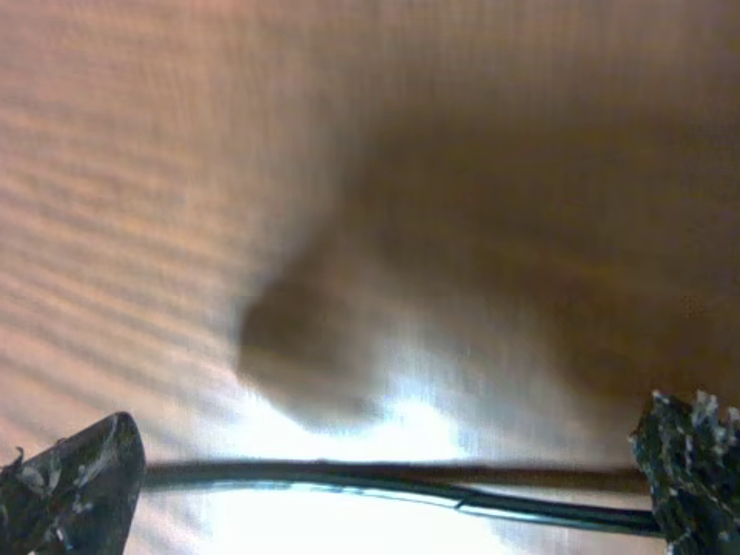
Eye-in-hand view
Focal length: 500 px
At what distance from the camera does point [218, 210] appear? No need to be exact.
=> Roughly 11 centimeters.
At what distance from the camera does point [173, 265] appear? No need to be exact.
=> Roughly 12 centimeters.
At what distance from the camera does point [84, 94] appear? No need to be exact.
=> Roughly 12 centimeters.
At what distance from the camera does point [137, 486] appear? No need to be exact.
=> Roughly 10 centimeters.
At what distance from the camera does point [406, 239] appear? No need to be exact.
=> Roughly 10 centimeters.
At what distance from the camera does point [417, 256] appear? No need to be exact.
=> Roughly 10 centimeters.
